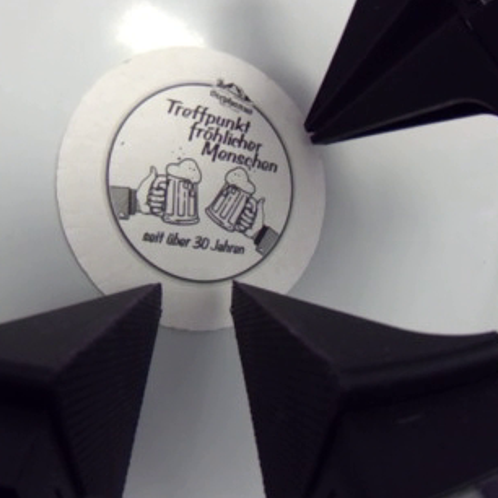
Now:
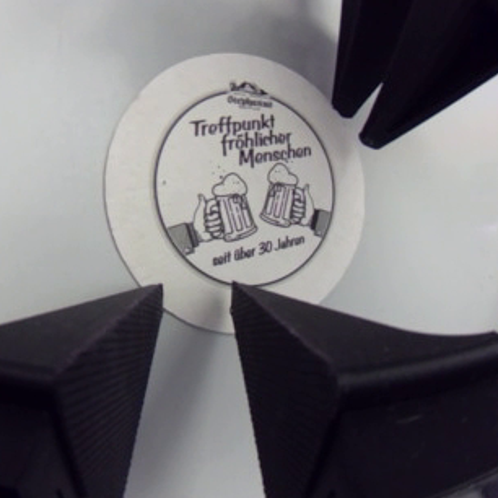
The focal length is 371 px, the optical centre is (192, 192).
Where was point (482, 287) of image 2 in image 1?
[476, 273]
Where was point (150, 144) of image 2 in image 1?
[101, 119]
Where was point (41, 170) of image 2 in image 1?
out of view
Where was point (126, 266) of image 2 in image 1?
[71, 250]
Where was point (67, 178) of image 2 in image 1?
[17, 155]
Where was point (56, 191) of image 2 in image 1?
[5, 168]
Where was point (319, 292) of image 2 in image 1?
[287, 274]
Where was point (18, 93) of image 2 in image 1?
out of view
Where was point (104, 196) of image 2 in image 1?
[53, 172]
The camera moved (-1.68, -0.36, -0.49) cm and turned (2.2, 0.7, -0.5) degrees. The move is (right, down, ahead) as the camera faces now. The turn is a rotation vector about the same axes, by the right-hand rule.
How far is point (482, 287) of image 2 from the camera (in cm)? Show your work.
Match in image 1: (476, 273)
Lens distortion: too large to triangulate
Estimated depth ≈ 19.8 cm
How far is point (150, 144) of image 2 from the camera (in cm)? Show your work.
Match in image 1: (101, 119)
Lens distortion: small
Corrected for the turn = (101, 119) rotated by (-2.2, -0.7, 0.5) degrees = (97, 133)
Parallax in x = 97 - 150 = -53 px
Pixels from centre = 97 - 192 = -95 px
Depth = (focal length · move right - pixels from centre · move ahead) / parallax = (371 · (-1.68) - (-95) · (-0.49)) / (-53) = (-623.28 - 46.55) / (-53) = -669.83 / (-53) = 12.6 cm
